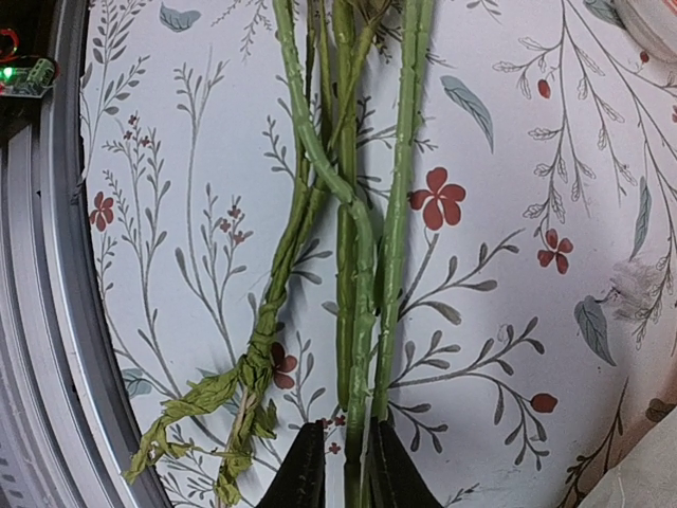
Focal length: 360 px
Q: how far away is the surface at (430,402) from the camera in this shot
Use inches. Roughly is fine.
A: roughly 4 inches
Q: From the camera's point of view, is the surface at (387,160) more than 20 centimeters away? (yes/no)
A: no
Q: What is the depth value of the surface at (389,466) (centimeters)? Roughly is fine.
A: roughly 7 centimeters
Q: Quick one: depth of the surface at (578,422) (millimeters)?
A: roughly 105 millimeters
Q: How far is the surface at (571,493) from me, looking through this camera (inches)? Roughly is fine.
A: roughly 4 inches
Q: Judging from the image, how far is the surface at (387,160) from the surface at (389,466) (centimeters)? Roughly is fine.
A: roughly 9 centimeters
